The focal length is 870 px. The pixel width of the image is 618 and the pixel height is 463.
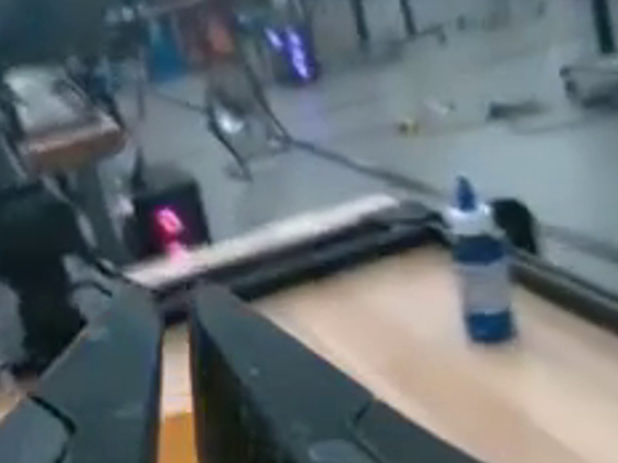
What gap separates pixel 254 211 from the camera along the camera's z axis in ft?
13.497

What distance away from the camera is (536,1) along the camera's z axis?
519.4 centimetres

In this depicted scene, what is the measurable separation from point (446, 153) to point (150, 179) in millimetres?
1764

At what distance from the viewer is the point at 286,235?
0.959m

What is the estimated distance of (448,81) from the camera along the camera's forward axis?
5313 mm

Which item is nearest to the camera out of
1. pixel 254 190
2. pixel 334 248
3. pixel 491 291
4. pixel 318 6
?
pixel 491 291

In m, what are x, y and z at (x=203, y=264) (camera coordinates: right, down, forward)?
(-0.110, 0.035, 0.902)

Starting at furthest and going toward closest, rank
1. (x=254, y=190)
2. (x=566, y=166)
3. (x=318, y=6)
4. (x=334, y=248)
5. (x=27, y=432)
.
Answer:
(x=318, y=6) → (x=254, y=190) → (x=566, y=166) → (x=334, y=248) → (x=27, y=432)

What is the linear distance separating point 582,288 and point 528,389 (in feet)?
0.377

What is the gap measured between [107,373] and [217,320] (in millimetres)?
21

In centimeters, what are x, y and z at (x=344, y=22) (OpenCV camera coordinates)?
(18.4, -118.1, 503.7)

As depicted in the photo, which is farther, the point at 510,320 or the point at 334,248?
the point at 334,248

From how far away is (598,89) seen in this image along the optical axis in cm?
478.9

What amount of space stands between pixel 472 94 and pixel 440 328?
4727 millimetres

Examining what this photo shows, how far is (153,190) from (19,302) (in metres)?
2.254

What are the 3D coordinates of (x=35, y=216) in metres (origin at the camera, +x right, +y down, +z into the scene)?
(-0.234, -0.012, 0.720)

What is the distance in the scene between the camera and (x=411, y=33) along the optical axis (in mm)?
5161

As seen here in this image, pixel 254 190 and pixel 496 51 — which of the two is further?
pixel 496 51

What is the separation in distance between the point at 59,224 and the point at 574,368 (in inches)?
16.03

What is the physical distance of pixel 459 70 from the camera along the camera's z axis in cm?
531.5

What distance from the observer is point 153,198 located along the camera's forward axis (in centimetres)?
294.6

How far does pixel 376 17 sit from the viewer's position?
200.02 inches

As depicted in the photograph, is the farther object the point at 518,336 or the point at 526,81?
the point at 526,81
